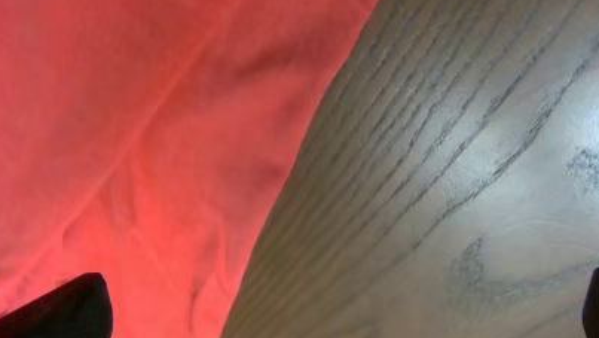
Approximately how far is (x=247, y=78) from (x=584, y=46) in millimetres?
118

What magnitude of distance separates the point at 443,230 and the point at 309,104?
7.6 cm

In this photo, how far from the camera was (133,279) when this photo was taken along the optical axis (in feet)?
0.881

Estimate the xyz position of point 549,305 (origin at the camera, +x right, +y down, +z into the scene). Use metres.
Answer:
(0.110, 0.060, 0.206)

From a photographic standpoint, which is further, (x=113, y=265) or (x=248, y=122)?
(x=113, y=265)

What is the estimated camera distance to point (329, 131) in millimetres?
187

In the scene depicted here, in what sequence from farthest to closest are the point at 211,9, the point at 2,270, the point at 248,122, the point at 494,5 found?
the point at 2,270 > the point at 248,122 > the point at 211,9 > the point at 494,5

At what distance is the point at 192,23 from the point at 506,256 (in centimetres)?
15.6

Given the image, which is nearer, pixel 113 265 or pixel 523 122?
pixel 523 122

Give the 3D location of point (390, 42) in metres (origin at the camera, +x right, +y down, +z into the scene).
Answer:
(0.031, -0.043, 0.161)

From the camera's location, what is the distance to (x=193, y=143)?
0.207 meters

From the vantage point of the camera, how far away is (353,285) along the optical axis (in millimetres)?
230

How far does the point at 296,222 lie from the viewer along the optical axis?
0.217 m

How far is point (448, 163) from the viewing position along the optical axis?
0.181m

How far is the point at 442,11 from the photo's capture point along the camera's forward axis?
150mm

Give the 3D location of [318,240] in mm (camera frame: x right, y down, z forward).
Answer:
(9, 32, 220)

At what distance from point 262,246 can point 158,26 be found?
108 mm

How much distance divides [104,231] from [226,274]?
6.5 cm

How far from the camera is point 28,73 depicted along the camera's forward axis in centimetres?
20.7

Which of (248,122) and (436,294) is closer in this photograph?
(248,122)

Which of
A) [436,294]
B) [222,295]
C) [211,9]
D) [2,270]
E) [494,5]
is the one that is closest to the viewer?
[494,5]

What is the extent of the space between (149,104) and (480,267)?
0.155 meters

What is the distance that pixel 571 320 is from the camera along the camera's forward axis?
0.208 metres
